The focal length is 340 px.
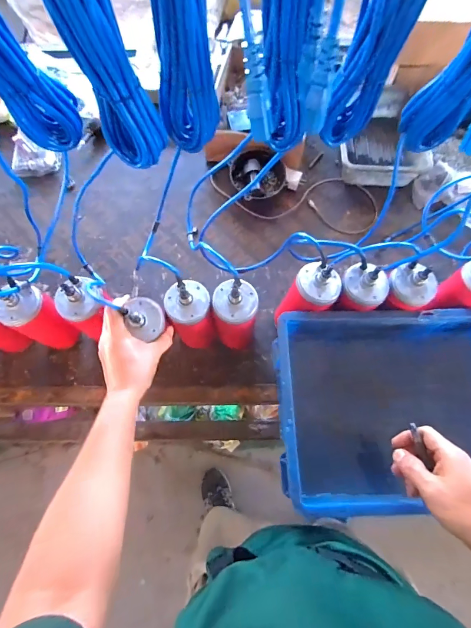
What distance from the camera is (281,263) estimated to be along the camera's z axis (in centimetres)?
74.4

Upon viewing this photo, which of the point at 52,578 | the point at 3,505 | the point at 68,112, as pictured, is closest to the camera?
the point at 52,578

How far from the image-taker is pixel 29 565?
1.108ft

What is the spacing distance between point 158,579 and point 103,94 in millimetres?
1430

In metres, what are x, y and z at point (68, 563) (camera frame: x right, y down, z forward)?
(-0.172, 0.255, 0.348)

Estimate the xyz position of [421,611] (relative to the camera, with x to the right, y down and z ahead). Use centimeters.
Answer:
(18.4, 29.3, 33.6)

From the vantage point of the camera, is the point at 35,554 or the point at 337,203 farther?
the point at 337,203

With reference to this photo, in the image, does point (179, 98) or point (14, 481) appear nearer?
point (179, 98)

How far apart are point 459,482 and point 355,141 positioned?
775 millimetres

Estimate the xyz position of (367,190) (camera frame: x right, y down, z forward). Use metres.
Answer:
(0.313, -0.293, 0.808)

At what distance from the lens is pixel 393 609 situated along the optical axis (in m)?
0.330

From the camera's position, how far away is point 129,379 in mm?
497

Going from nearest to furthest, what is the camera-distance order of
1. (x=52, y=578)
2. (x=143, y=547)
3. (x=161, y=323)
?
(x=52, y=578), (x=161, y=323), (x=143, y=547)

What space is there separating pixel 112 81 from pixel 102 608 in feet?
1.717

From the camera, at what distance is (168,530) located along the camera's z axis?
1.242 m

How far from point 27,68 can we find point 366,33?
1.118ft

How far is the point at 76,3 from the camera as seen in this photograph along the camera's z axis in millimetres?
276

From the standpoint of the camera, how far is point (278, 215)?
0.808 meters

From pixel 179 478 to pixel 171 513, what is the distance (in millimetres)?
121

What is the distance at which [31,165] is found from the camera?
81.5 cm

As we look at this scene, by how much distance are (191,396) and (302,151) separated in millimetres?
605

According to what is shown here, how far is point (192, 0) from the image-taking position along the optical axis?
292 mm

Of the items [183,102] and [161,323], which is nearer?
[183,102]
